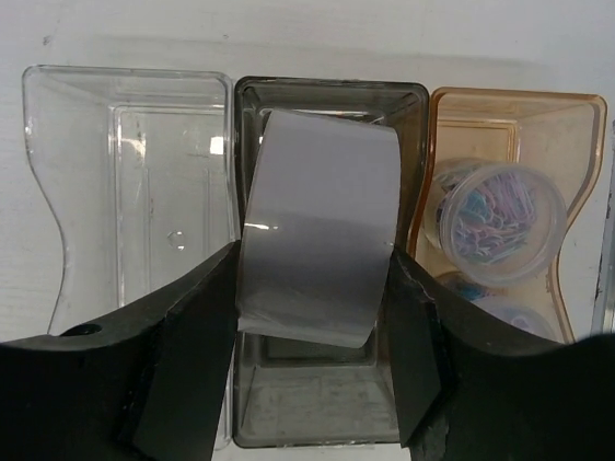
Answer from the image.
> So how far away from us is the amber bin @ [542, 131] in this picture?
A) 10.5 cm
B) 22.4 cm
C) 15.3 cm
B) 22.4 cm
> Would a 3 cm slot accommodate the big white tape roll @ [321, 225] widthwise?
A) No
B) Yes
A) No
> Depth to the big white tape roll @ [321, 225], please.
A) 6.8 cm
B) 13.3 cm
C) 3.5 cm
B) 13.3 cm
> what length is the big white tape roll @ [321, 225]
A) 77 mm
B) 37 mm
A) 77 mm
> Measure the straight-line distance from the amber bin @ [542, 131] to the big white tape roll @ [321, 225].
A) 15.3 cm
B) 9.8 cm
A) 15.3 cm
